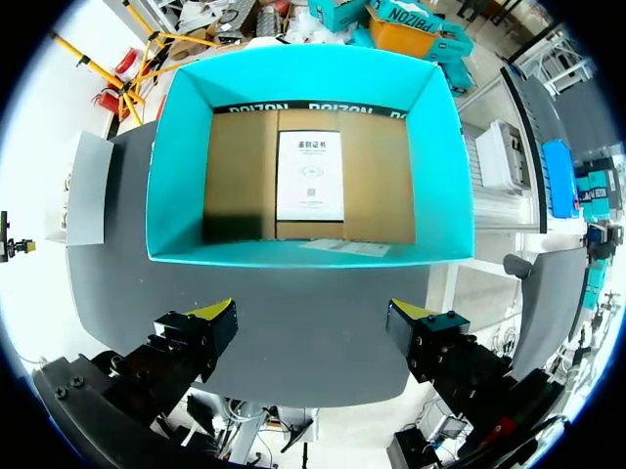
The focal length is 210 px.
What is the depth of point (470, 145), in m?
1.010
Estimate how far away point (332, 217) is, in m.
0.346
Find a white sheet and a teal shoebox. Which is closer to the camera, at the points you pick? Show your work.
White sheet: pixel (308, 175), depth ≈ 34.5 cm
Teal shoebox: pixel (176, 156), depth ≈ 24.1 cm
Compare the depths: 24.1 < 34.5
Closer: teal shoebox
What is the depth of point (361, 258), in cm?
21.5
